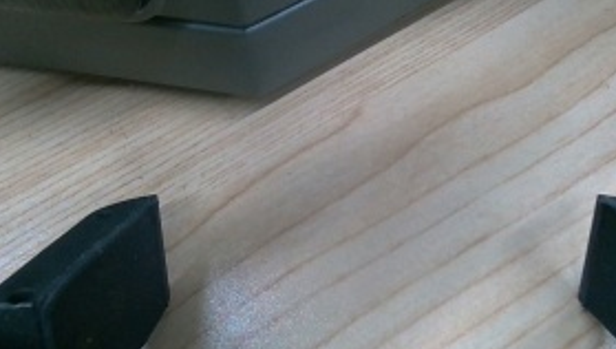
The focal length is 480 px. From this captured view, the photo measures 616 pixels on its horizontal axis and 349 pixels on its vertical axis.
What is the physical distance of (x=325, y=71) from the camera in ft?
0.528

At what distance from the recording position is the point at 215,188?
0.140 m

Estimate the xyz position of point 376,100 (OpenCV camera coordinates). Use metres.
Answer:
(0.022, -0.024, 0.153)

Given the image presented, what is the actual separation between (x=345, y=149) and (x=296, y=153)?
1.5 centimetres

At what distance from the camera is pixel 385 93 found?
0.155 m

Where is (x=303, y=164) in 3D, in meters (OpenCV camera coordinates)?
(-0.001, -0.003, 0.143)

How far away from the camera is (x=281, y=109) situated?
0.505ft

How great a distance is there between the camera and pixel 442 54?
162 mm

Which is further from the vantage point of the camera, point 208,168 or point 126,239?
point 208,168

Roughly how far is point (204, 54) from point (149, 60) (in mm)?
20

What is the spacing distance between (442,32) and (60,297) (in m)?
0.147

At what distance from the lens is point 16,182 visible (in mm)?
145

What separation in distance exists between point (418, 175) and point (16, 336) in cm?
10.6

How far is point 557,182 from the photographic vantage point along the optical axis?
0.441 feet

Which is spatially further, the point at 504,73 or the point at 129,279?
the point at 504,73

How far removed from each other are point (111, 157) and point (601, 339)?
0.454 ft

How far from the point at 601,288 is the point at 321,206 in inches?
2.80

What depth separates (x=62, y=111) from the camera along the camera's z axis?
0.518 ft

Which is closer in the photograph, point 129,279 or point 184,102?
point 129,279

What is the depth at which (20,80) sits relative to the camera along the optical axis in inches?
6.52

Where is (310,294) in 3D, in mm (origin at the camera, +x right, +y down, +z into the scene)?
(1, 31, 122)
